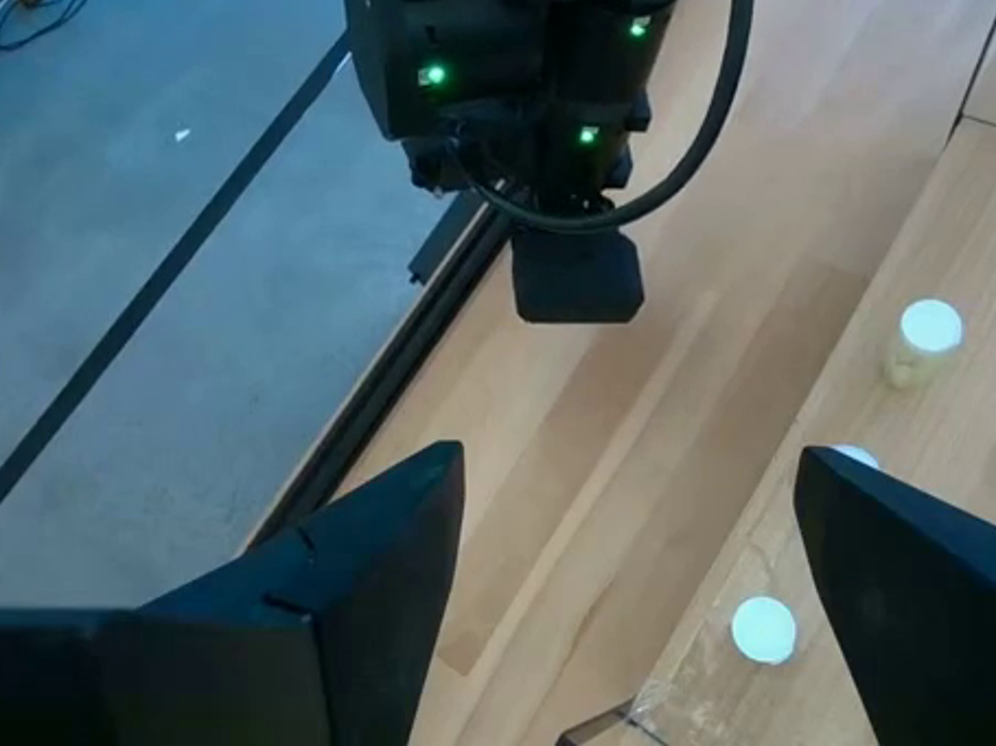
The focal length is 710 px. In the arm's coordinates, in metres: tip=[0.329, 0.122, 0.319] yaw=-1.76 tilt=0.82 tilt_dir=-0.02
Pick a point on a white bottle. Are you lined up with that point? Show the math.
White bottle: pixel (924, 344)
Where the gripper would land if lowered straight down: (696, 635)
Error right in the image ≈ 0.118 m
Error up in the image ≈ 0.118 m
Image right, in the arm's axes = (cos(yaw), sin(yaw)) = (cos(-1.76), sin(-1.76)) = (-0.188, -0.982)
Image up, in the arm's axes = (-sin(yaw), cos(yaw)) = (0.982, -0.188)
Move = error right × image right + error up × image up = 0.118 × (-0.188, -0.982) + 0.118 × (0.982, -0.188) = (0.094, -0.138) m
New position = tip + move = (0.329, 0.122) + (0.094, -0.138) = (0.423, -0.016) m
Distance to move = √(0.094² + (-0.138)²) = 0.167 m
Lined up (within 0.02 m)? 0.167 ≥ 0.02, so no
